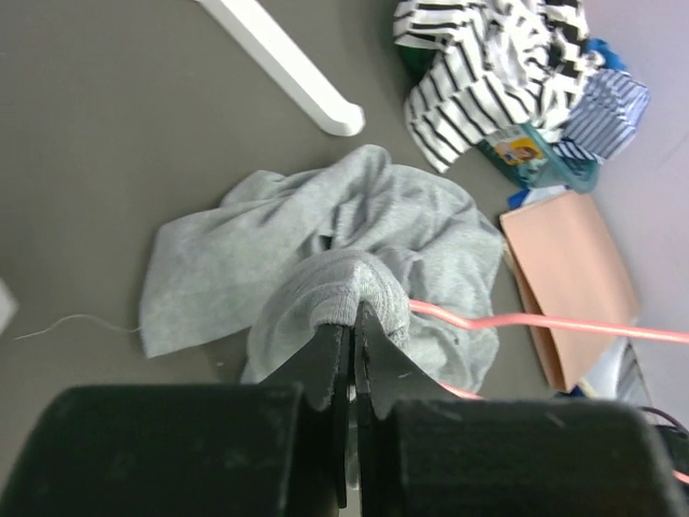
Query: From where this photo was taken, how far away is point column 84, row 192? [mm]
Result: 252 millimetres.
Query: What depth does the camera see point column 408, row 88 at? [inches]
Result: 19.0 inches.
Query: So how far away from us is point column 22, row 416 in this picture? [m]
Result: 0.214 metres.
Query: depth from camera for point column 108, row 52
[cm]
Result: 27.7 centimetres.
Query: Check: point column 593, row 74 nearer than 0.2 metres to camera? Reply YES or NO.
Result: NO.
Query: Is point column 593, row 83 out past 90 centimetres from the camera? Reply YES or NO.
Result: NO.
